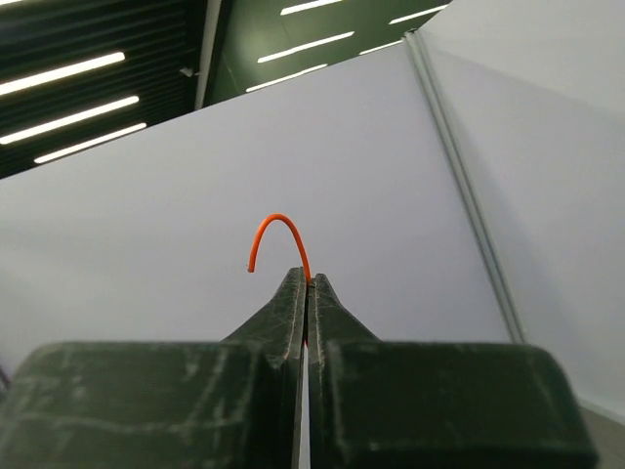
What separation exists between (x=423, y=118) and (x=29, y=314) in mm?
894

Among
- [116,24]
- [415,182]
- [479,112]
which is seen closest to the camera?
[479,112]

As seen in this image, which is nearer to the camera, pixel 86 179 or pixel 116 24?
pixel 86 179

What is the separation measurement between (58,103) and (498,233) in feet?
11.530

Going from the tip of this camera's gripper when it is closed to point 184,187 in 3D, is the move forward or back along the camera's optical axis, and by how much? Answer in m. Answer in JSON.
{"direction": "forward", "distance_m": 0.589}

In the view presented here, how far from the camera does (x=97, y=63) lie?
287.9 centimetres

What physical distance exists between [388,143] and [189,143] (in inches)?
17.04

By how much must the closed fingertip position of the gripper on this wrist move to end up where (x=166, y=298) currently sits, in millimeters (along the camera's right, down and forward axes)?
(-280, 105, 581)

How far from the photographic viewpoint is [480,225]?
938 mm

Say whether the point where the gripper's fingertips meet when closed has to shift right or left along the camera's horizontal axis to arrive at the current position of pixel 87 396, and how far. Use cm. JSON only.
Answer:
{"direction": "left", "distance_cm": 1.6}

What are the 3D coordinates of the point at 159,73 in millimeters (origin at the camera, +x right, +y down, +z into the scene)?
(-1390, -1443, 3417)

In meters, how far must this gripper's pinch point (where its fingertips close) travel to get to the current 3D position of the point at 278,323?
0.059

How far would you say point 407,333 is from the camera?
2.947ft

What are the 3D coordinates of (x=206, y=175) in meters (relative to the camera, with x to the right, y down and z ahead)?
(-0.211, -0.115, 0.751)

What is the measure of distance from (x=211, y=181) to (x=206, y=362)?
75.4 cm

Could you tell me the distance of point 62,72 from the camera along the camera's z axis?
2.786m

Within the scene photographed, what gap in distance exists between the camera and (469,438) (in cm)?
3.0

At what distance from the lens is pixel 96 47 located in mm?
2774

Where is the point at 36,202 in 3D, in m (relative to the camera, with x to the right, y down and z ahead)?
(-0.486, -0.055, 0.663)

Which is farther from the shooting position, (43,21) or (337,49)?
(337,49)

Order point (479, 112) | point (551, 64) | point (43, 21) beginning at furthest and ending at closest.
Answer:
point (43, 21)
point (479, 112)
point (551, 64)

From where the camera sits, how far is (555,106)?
26.30 inches

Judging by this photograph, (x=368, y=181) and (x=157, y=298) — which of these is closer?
(x=157, y=298)

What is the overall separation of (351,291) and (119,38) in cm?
292.8

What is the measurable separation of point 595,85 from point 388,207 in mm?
428

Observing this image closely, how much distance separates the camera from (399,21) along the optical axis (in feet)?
9.716

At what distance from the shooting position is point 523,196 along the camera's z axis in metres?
0.808
